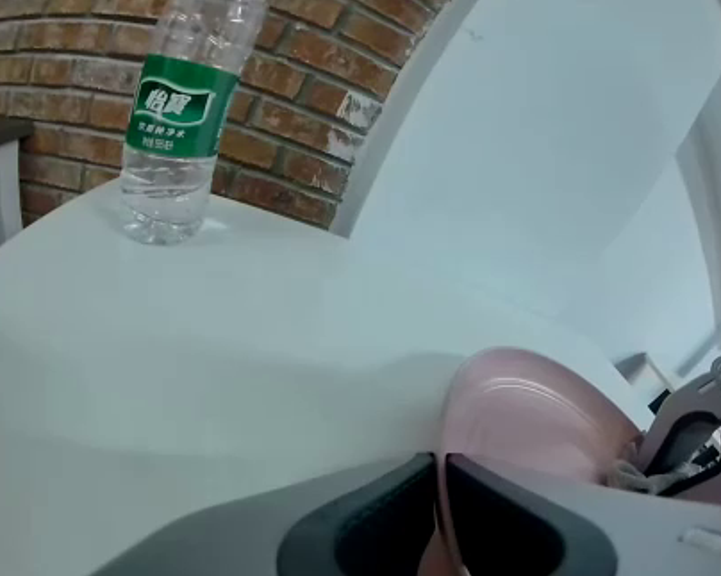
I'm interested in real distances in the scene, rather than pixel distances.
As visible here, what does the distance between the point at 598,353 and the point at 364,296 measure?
52.2cm

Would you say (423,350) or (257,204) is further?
(257,204)

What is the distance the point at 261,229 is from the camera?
0.263m

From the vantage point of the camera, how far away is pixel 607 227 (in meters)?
0.327

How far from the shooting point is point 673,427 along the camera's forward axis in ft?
0.296

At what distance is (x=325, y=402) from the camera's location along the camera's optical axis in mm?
133

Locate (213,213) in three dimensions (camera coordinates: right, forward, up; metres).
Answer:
(-0.140, 0.255, 0.072)

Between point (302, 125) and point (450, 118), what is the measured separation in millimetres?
259

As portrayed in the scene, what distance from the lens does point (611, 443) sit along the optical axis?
13.6cm

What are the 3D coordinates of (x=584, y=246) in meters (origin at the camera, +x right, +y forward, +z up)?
(0.361, 0.346, 0.083)

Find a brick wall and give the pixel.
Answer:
(24, 6)

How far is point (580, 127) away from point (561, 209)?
0.387 feet

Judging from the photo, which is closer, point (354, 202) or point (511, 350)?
point (511, 350)

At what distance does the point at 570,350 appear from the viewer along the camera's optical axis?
0.339m

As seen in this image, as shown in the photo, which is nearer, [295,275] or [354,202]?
[295,275]

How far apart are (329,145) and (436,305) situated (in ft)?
1.096

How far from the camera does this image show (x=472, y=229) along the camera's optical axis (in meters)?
0.328

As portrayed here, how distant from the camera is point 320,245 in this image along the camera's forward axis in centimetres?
28.4
